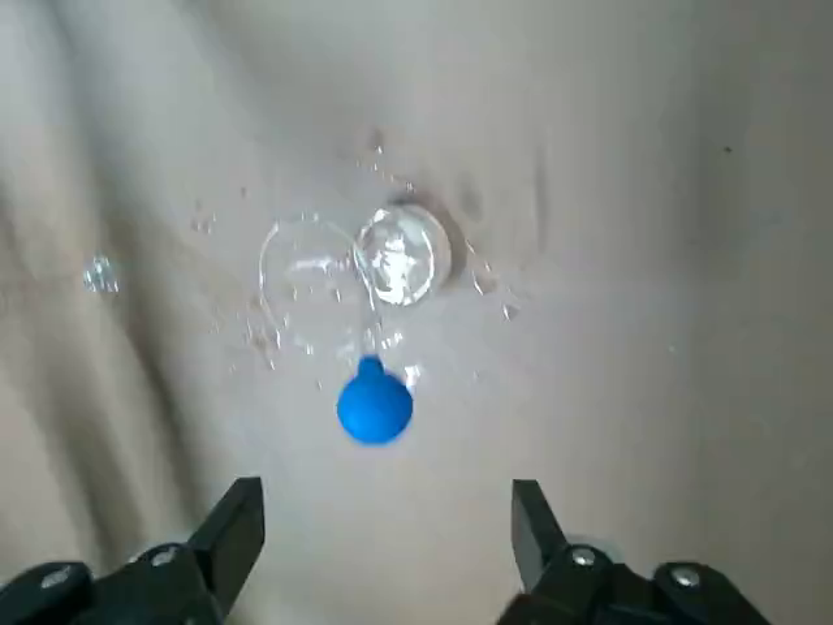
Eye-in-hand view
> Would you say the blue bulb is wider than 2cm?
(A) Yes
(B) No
A
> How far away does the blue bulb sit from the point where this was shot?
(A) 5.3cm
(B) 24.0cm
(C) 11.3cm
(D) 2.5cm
B
